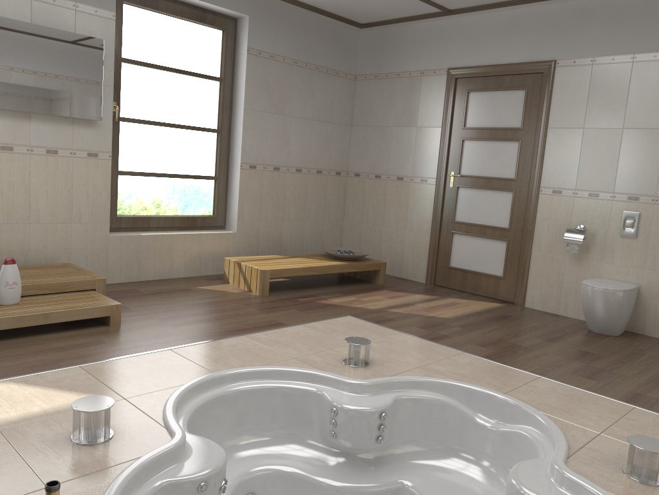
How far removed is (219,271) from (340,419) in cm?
297

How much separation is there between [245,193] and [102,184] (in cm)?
141

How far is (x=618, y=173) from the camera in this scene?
451 centimetres

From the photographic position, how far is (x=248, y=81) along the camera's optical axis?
537 cm

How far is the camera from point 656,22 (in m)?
4.28

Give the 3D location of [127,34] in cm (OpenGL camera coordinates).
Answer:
(-166, 174, -468)

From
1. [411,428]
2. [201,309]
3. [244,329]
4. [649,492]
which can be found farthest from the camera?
[201,309]

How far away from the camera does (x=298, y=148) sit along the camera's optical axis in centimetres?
595

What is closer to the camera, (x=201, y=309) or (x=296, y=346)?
(x=296, y=346)

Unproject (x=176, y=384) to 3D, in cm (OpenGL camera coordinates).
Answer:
(-73, -65, -272)

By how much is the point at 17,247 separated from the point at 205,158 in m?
1.85

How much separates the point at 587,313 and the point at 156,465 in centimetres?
345

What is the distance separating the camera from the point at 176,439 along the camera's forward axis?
215 centimetres

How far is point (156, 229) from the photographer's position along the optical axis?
513cm

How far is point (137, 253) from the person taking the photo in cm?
483

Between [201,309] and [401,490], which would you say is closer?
[401,490]

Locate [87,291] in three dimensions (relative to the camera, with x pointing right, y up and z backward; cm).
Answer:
(-161, -29, -381)

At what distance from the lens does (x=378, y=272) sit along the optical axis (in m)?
5.59

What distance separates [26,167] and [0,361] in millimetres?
1801

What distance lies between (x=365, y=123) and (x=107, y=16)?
2890 mm

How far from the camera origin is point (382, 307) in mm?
4626

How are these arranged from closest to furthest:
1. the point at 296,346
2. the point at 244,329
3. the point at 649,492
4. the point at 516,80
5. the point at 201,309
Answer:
the point at 649,492
the point at 296,346
the point at 244,329
the point at 201,309
the point at 516,80

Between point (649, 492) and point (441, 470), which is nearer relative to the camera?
point (649, 492)
